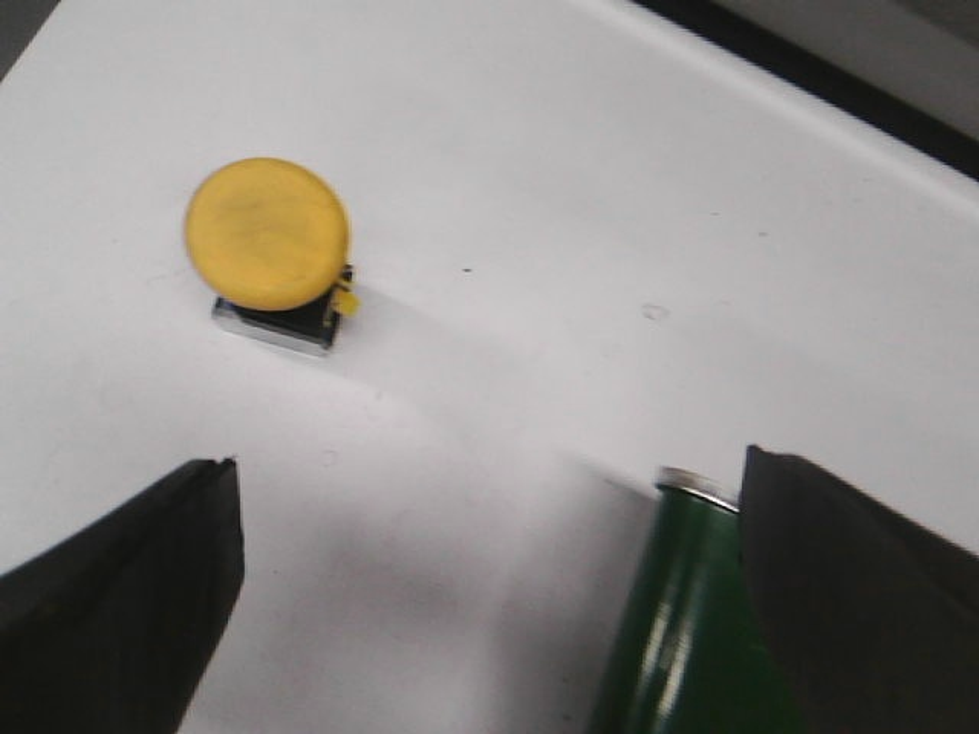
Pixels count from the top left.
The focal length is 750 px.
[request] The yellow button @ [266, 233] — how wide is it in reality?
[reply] approximately 0.037 m
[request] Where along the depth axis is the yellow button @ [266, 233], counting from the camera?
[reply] approximately 0.181 m
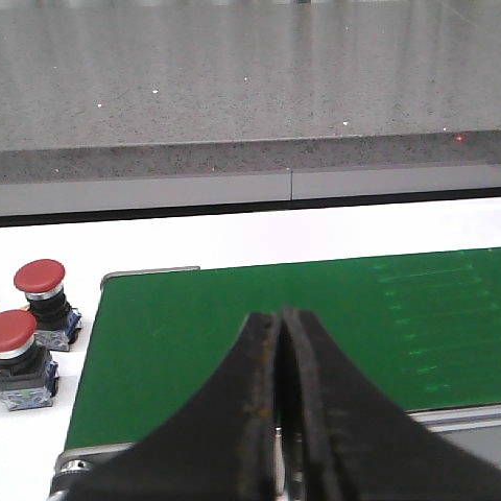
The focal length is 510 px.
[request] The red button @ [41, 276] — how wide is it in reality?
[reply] approximately 0.037 m
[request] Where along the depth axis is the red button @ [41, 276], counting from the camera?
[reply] approximately 0.408 m
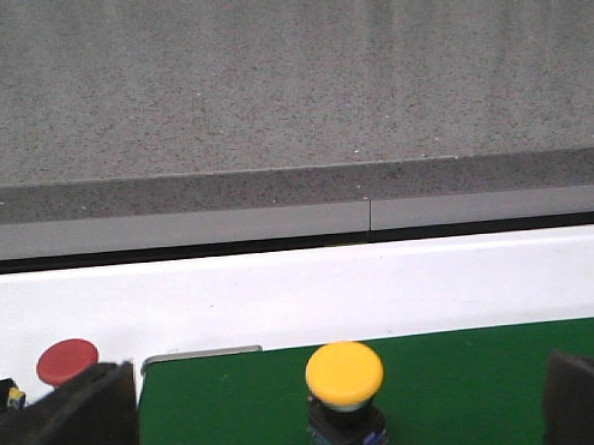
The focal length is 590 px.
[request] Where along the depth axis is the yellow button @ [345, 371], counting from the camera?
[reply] approximately 0.280 m
